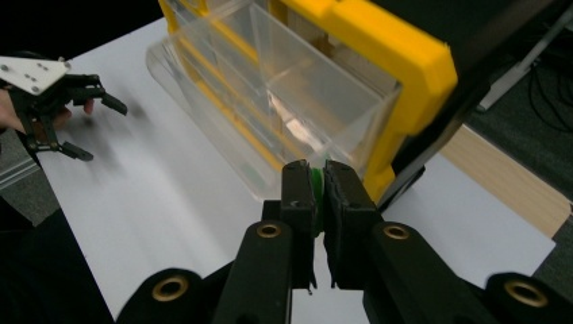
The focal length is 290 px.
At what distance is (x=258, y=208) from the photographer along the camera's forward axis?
430 mm

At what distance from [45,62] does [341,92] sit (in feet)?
1.38

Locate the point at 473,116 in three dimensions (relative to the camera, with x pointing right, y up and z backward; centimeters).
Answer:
(89.0, 21.4, -138.4)

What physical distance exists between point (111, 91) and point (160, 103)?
0.11 m

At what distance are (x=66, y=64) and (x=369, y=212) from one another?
1.581ft

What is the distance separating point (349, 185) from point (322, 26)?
0.370ft

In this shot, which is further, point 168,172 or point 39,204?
point 39,204

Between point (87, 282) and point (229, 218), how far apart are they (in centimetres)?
26.5

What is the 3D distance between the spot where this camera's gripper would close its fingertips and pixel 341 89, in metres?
0.08

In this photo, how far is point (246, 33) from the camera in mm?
210

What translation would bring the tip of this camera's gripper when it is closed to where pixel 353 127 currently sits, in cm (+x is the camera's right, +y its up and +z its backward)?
(2.4, 2.3, -2.9)

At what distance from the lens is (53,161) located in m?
0.49

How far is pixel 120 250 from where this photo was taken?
0.41 m

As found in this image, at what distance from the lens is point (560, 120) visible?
134.3cm

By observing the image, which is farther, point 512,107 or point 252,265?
point 512,107

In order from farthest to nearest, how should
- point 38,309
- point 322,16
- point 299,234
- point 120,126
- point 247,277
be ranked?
1. point 120,126
2. point 38,309
3. point 322,16
4. point 299,234
5. point 247,277

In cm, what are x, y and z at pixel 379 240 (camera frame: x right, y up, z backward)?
(2.1, -1.8, -6.5)

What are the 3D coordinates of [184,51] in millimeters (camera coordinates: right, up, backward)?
(-65, 70, -186)

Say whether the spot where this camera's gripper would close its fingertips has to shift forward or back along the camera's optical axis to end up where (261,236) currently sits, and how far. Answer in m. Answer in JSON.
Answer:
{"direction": "back", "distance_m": 0.045}

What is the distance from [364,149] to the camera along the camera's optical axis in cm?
18.3

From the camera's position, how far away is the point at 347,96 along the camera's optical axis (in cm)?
17.0

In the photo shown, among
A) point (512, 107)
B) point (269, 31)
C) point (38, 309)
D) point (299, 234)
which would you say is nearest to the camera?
point (299, 234)

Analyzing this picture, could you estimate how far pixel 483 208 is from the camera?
42.0 cm

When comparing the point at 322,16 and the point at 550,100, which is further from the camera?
the point at 550,100

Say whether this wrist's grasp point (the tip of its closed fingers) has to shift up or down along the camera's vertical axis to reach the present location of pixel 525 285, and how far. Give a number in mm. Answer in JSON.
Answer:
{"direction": "down", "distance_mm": 16}

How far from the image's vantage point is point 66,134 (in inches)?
20.39

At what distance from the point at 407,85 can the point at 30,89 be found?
0.45 meters
